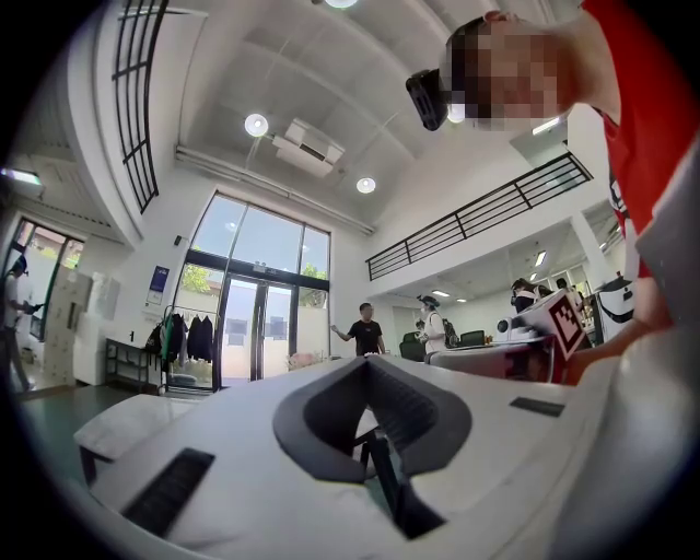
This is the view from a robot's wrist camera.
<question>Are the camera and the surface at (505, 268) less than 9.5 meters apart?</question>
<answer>yep</answer>
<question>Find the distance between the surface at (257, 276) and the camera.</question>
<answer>3.73 meters</answer>
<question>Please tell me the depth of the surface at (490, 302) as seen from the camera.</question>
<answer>5.57 meters</answer>
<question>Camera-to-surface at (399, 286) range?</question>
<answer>4.55 meters</answer>
